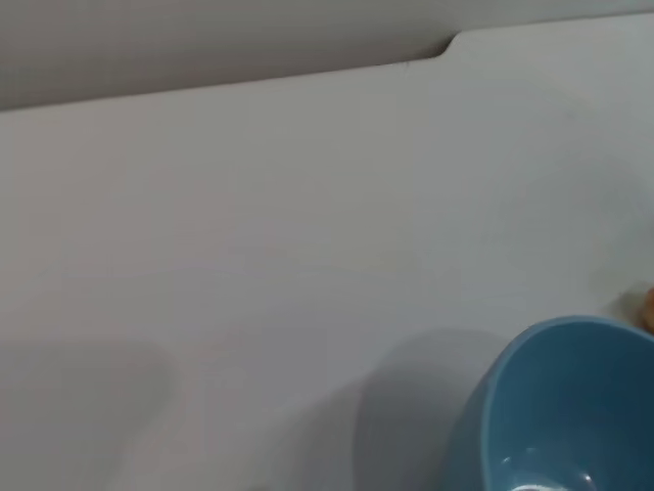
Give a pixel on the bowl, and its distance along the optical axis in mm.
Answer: <557, 410>, 266 mm
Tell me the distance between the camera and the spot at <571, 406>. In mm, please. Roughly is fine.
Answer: 265
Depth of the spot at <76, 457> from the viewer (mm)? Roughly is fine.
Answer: 225
